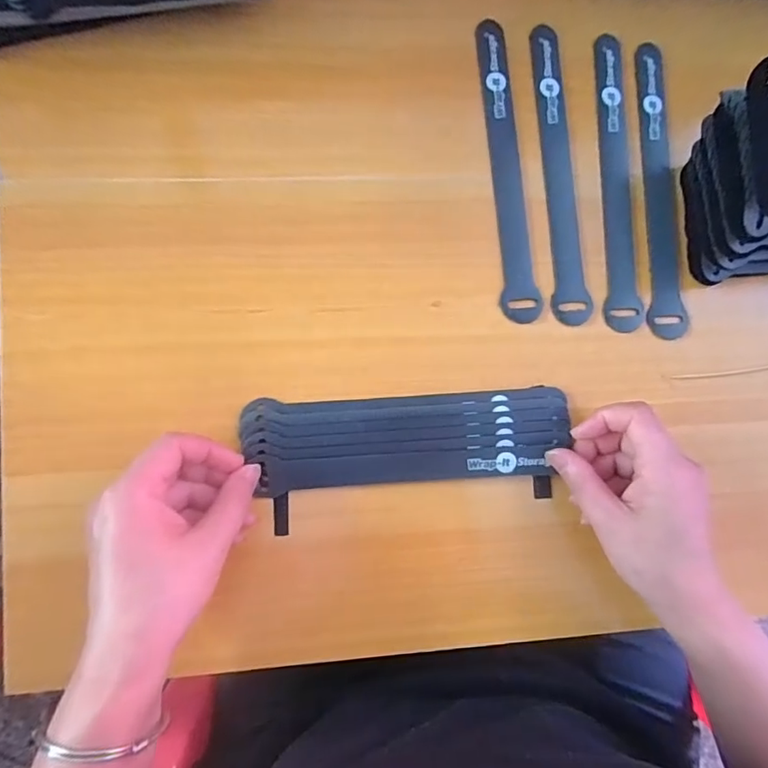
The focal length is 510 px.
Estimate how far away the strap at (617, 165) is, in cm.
34.7
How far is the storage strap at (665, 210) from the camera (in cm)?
34.9
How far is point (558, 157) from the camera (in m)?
0.348
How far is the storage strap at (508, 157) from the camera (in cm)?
34.7
